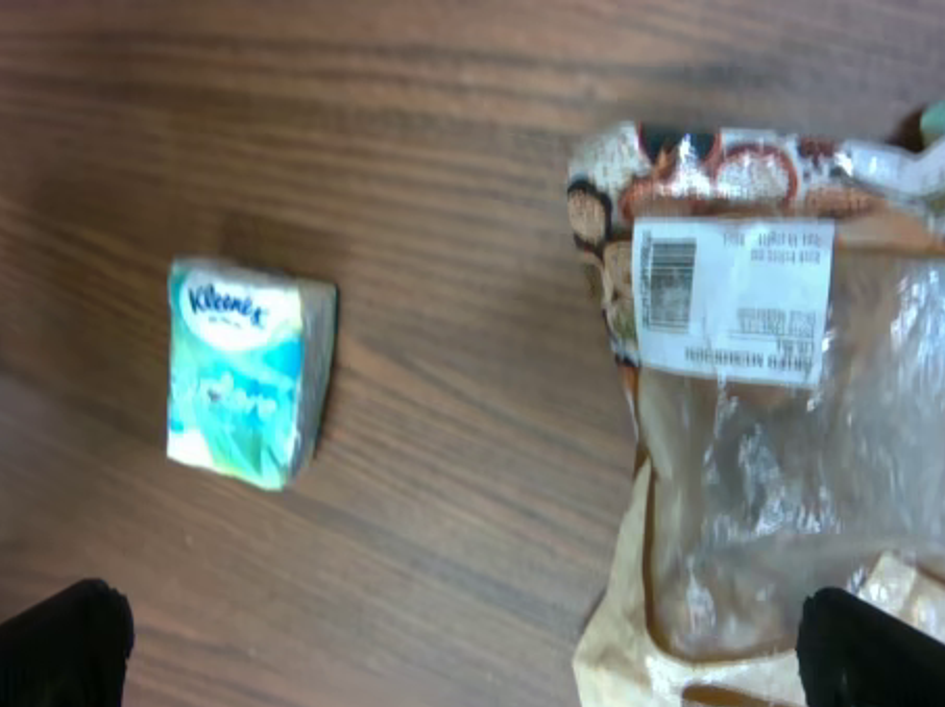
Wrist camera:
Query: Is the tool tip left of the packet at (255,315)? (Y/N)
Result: N
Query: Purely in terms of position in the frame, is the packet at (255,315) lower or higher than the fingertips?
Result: Higher.
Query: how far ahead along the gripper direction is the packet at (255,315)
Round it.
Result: About 5 inches.
